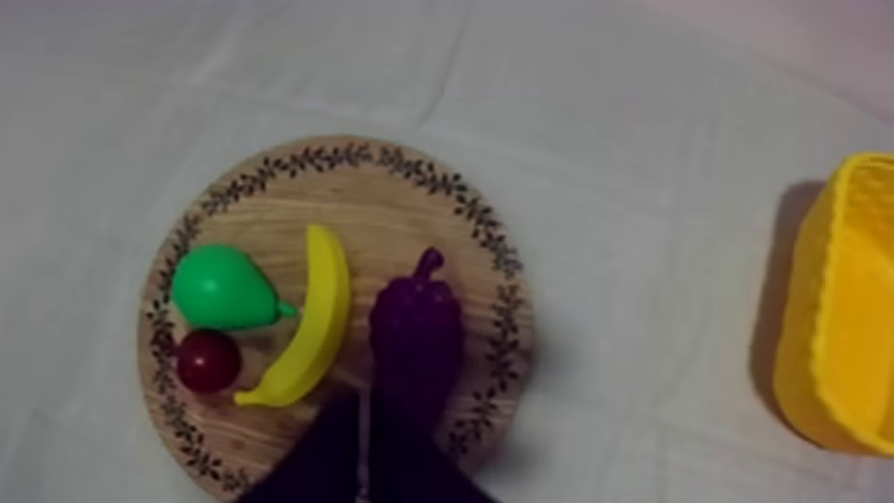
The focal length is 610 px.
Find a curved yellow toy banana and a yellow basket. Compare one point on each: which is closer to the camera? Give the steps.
Curved yellow toy banana: pixel (298, 369), depth: about 41.5 cm
Yellow basket: pixel (823, 341), depth: about 30.5 cm
Depths: 30.5 < 41.5
Closer to the camera: yellow basket
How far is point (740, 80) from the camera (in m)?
0.473
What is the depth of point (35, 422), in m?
0.460
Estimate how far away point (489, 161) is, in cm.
47.5
